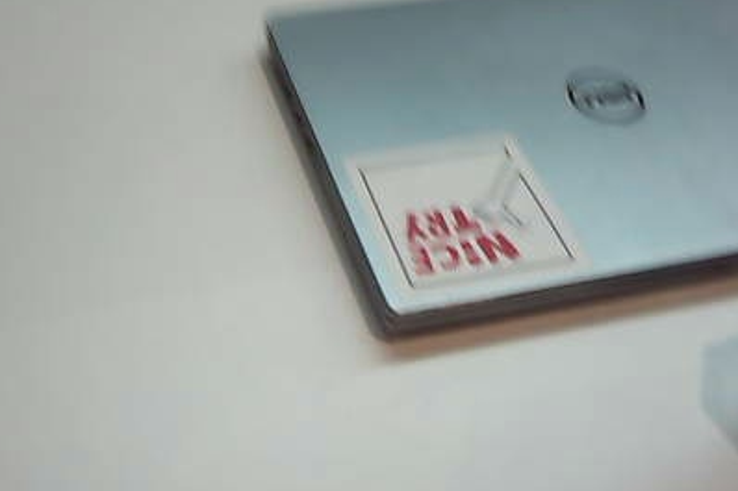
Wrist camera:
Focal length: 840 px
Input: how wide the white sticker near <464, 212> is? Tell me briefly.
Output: 8.4 cm wide.
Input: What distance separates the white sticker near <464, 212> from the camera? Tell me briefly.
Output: Estimated at 39.0 cm.
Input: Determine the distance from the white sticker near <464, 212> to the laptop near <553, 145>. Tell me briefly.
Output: roughly 7.1 cm
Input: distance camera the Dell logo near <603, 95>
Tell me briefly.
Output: Around 45.4 cm.
